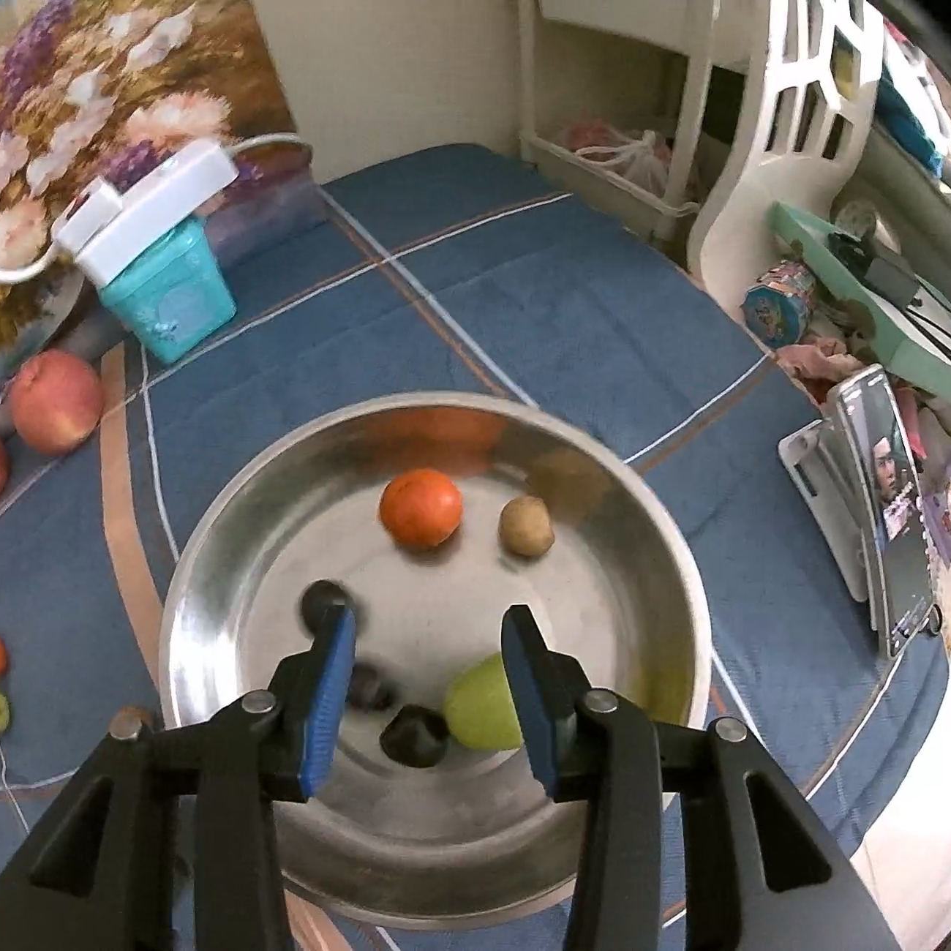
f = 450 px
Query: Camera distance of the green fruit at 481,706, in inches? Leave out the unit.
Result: 5.9
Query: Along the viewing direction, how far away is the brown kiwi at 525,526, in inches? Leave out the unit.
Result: 7.5
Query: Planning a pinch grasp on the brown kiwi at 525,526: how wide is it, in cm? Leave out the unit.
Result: 2.4
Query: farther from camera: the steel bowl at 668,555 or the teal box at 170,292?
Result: teal box
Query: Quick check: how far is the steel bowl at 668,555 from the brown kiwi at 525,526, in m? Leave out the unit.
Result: 0.063
